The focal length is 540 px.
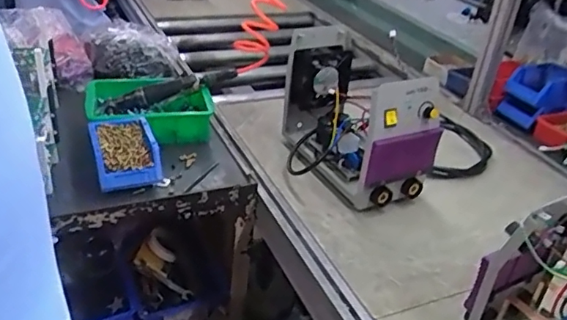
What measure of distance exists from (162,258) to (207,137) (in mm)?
345

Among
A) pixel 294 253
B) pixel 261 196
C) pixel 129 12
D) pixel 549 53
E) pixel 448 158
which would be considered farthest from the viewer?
pixel 129 12

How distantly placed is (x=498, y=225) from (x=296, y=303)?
0.67 m

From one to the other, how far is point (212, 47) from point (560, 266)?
1.19 m

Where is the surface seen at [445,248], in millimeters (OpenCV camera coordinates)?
(276, 151, 918)

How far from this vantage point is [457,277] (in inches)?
33.24

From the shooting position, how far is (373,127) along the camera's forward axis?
0.89 meters

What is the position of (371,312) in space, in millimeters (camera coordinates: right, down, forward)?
(125, 218, 769)

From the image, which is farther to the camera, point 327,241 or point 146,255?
point 146,255

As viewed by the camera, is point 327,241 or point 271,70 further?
point 271,70

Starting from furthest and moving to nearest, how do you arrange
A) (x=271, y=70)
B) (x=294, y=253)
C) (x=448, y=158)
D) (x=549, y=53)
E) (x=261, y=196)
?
(x=549, y=53)
(x=271, y=70)
(x=448, y=158)
(x=261, y=196)
(x=294, y=253)

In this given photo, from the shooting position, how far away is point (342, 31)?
112.3cm

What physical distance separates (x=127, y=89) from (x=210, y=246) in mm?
405

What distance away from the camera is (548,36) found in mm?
1466

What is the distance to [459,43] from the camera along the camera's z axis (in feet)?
6.05

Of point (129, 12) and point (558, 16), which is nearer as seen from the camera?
point (558, 16)

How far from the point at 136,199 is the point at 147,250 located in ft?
1.27

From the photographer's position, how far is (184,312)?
115.6 centimetres

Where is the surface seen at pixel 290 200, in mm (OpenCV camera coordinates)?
(13, 74, 994)

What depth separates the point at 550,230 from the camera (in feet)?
2.13

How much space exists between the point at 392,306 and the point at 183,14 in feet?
4.99

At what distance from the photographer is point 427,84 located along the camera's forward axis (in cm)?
90.9

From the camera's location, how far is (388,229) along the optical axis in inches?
36.89
